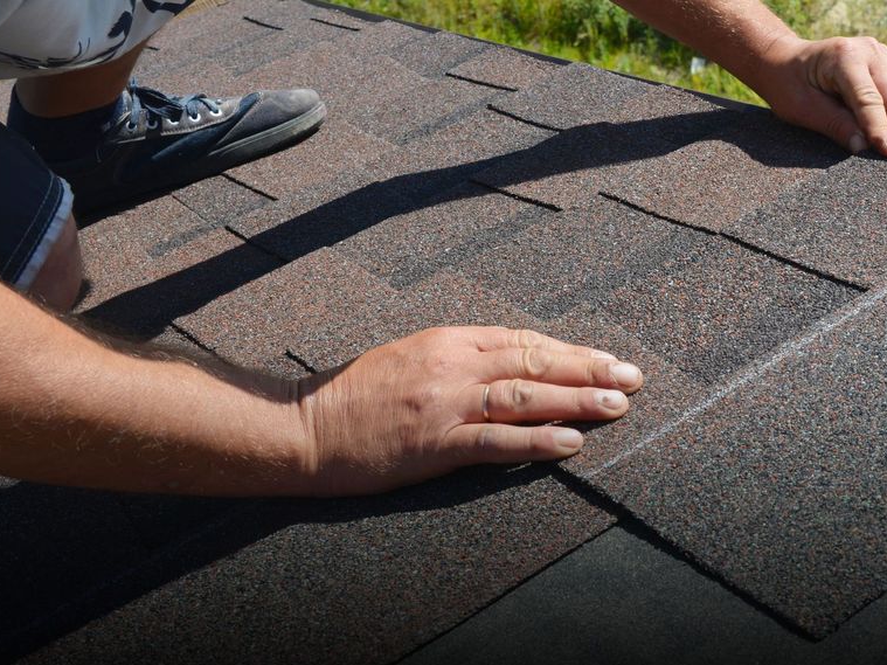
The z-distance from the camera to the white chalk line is 1.17 meters.
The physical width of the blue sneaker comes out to 0.09 meters.
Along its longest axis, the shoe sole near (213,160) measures 0.27 meters.
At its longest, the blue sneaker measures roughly 0.27 meters.
